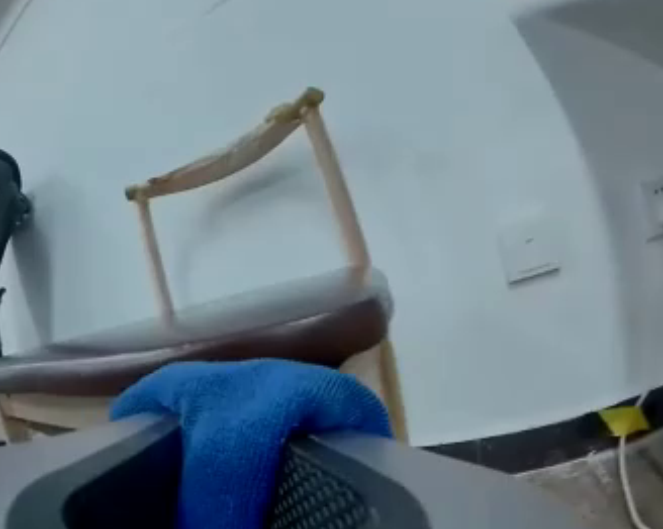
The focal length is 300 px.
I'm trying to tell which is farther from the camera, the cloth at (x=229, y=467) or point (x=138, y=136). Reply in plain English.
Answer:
It's point (x=138, y=136).
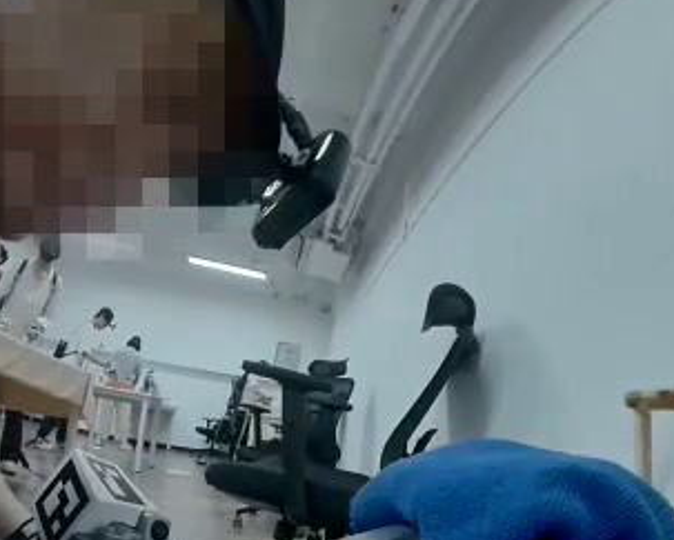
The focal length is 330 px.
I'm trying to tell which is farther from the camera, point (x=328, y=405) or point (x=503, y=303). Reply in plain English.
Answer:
It's point (x=328, y=405).
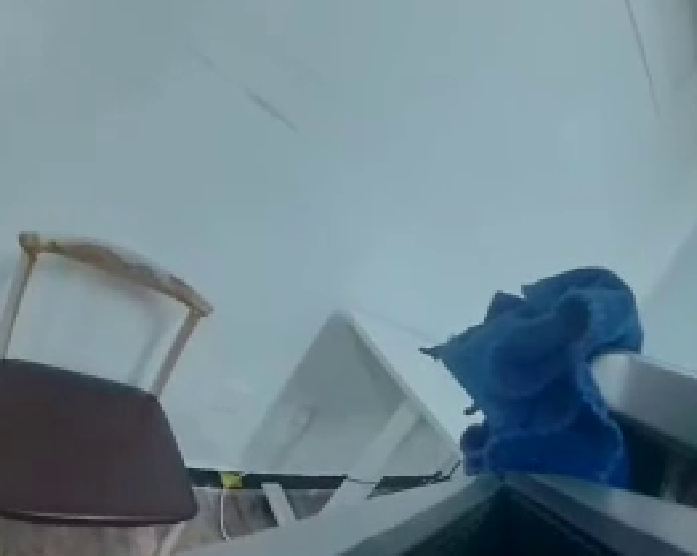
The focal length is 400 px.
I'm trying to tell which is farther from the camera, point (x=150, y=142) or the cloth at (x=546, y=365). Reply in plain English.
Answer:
It's point (x=150, y=142).
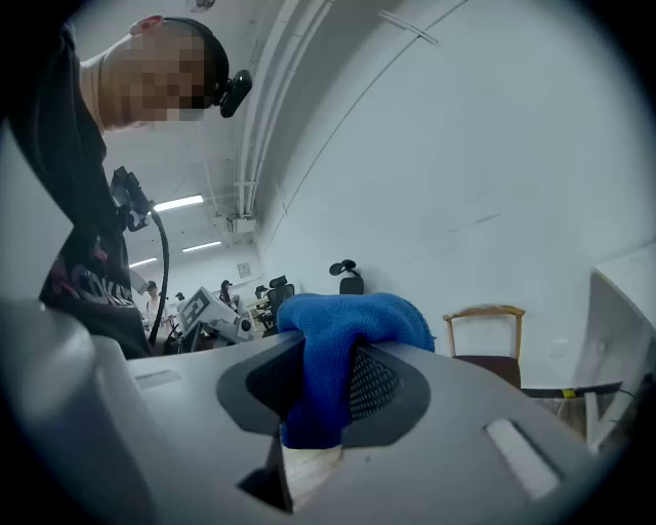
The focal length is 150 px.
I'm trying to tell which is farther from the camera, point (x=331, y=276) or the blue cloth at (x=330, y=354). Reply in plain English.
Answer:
It's point (x=331, y=276).
